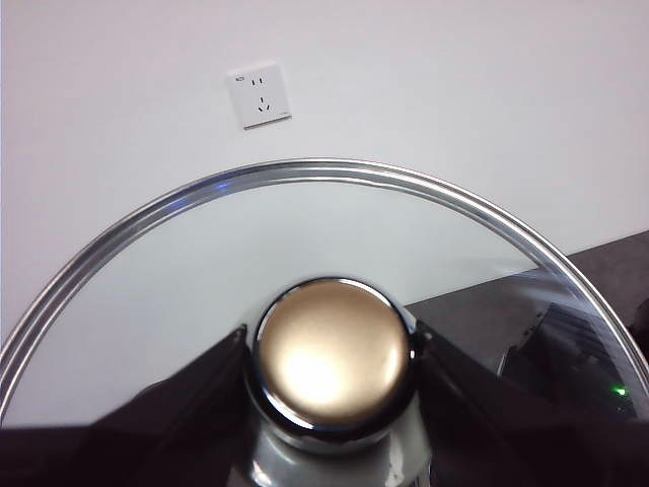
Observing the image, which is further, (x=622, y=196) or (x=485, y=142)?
(x=622, y=196)

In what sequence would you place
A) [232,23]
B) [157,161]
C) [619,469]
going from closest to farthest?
[619,469], [232,23], [157,161]

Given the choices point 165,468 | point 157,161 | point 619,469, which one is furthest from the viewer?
point 157,161

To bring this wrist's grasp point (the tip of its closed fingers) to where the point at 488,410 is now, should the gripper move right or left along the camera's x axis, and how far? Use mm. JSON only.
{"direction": "right", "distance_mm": 28}

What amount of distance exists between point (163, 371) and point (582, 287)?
0.74 meters

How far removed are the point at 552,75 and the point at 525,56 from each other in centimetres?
7.6

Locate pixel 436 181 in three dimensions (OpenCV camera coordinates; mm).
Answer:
(47, -28, 208)

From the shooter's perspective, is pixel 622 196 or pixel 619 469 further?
pixel 622 196

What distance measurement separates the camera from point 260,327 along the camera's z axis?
11.1 centimetres

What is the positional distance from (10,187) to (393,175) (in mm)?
690

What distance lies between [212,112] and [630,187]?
3.003 ft

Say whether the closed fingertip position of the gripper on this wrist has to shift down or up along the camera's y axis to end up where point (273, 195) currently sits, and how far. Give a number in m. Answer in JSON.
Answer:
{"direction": "up", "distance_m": 0.101}

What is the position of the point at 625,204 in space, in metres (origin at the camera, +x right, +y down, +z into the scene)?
(0.667, -0.090, 1.053)

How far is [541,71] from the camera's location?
84.8cm

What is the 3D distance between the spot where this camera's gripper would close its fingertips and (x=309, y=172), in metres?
0.10

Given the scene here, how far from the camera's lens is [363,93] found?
0.76m

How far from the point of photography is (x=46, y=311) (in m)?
0.18

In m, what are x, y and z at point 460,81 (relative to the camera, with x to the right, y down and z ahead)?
(0.225, -0.283, 0.807)

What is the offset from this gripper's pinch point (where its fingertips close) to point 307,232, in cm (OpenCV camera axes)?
(-4.0, -4.5, 61.6)

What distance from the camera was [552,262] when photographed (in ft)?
0.64

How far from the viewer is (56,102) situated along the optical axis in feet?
2.14

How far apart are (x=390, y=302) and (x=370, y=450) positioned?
1.44 inches

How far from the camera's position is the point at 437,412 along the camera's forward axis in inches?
4.17

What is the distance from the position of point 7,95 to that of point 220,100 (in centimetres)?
28.8

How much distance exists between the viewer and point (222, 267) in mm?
745

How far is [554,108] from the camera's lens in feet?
2.93

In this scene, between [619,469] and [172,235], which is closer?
[619,469]
